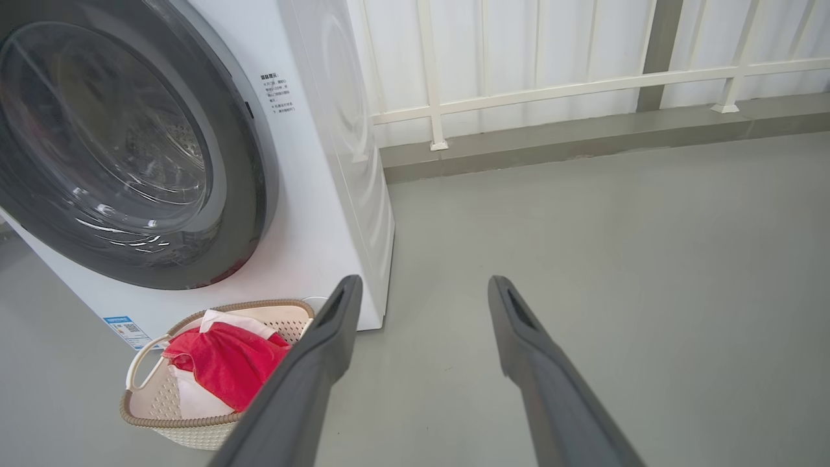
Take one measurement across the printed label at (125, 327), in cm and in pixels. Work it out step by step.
Physical size ≈ 9.4 cm
Edge pixels: (114, 317), (144, 345)
Size in the image = sqrt((144 - 114)^2 + (345 - 317)^2) = 41 px
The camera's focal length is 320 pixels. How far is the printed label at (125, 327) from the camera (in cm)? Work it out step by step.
Depth = focal length * physical size / size in the image = 320 * 9.4 / 41 = 73.4 cm
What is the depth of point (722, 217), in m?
0.88
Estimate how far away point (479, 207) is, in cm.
113.8
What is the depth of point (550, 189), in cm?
116.7
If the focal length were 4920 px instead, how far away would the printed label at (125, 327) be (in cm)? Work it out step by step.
Depth = focal length * physical size / size in the image = 4920 * 9.4 / 41 = 1128.0 cm
